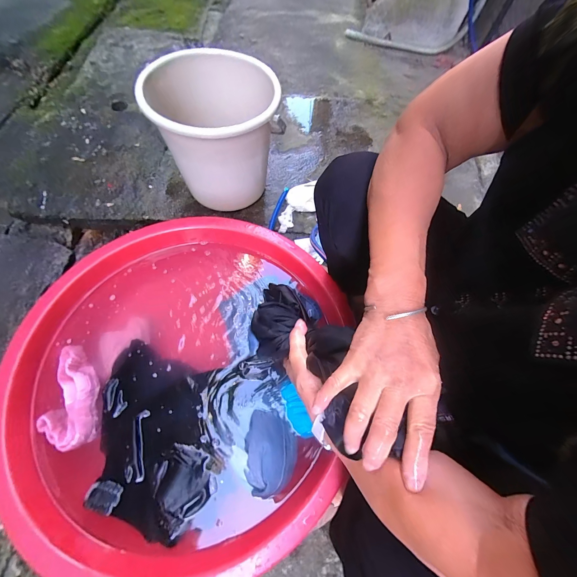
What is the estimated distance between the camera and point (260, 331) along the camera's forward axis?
442 millimetres

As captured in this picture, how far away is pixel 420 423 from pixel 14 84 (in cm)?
170.1

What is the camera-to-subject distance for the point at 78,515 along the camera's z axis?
428 mm

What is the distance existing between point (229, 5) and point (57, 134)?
3.876ft

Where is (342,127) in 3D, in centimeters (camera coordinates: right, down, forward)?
(20.8, -62.4, 100.0)

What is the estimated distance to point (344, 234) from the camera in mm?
384

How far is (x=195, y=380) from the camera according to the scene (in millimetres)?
530

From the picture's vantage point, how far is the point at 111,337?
57.4 centimetres

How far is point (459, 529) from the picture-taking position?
0.182m

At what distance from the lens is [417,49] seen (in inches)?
48.66

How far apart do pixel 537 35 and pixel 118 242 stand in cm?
69.8

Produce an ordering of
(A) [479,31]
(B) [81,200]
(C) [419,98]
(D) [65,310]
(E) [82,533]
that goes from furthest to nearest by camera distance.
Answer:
1. (A) [479,31]
2. (B) [81,200]
3. (D) [65,310]
4. (E) [82,533]
5. (C) [419,98]

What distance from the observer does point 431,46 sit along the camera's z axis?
1.225 metres

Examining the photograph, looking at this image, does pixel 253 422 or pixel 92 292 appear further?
pixel 92 292

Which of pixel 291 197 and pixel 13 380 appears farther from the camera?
pixel 291 197

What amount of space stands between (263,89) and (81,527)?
3.497 feet

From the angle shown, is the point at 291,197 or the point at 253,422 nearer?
the point at 253,422

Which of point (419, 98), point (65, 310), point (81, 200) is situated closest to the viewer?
point (419, 98)

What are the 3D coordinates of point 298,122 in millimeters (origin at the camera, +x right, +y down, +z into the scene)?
(40, -652, 1016)

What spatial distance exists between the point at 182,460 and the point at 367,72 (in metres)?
1.534

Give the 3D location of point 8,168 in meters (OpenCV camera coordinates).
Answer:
(-0.951, -0.409, 0.878)

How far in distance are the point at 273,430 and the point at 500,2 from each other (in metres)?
1.701

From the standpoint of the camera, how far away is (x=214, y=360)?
550 mm
